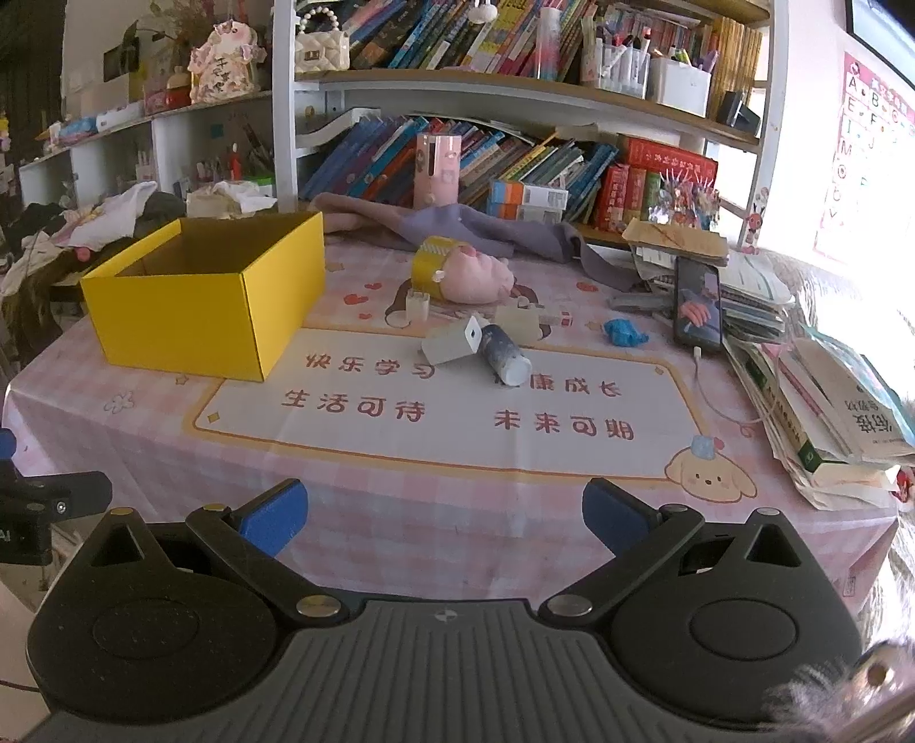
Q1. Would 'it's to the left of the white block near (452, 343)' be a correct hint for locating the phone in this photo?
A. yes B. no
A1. B.

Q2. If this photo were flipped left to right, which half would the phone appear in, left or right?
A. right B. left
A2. B.

